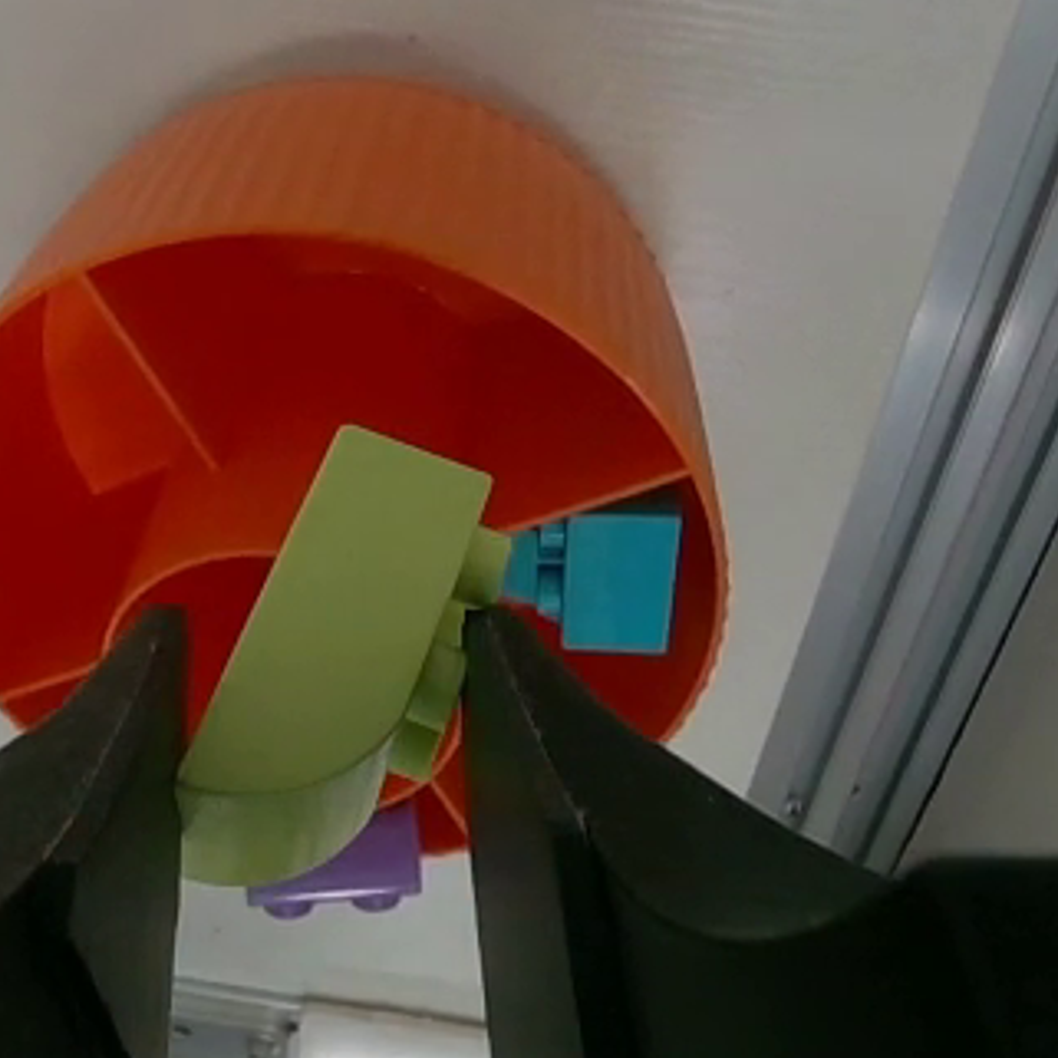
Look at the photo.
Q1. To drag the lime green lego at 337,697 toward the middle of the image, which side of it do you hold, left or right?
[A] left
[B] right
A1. [B]

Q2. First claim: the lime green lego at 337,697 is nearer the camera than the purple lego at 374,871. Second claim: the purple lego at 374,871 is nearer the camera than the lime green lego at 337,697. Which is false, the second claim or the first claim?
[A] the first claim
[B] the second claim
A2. [B]

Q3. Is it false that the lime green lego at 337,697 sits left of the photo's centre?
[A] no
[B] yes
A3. [A]

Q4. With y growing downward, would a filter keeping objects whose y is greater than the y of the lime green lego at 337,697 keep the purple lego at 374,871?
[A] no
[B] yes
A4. [B]

